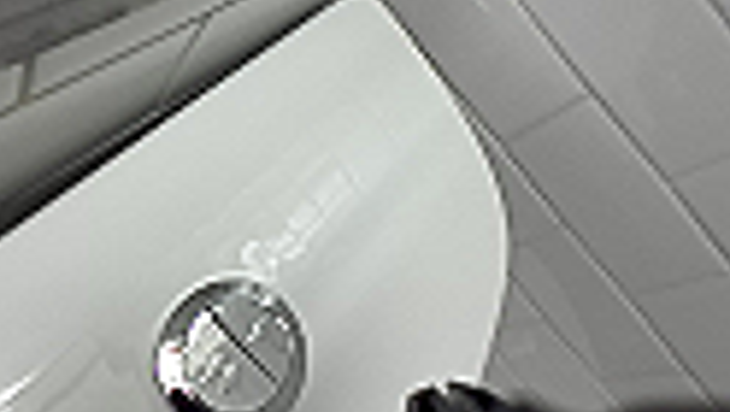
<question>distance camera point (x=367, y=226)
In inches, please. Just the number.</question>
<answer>10.4</answer>
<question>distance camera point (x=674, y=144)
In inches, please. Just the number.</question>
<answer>13.3</answer>
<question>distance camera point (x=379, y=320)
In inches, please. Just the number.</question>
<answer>9.8</answer>
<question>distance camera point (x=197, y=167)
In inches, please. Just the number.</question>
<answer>8.9</answer>
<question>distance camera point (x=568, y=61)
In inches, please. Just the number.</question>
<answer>13.6</answer>
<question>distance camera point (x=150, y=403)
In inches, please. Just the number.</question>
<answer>7.2</answer>
